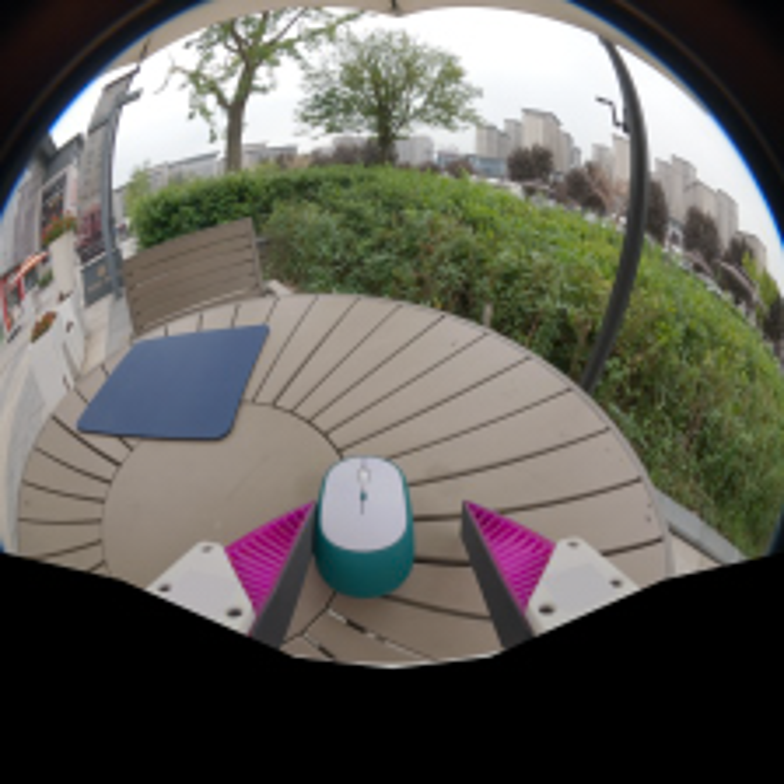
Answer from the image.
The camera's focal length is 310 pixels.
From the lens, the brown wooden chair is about twenty-eight inches away.
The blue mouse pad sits eleven inches from the camera.
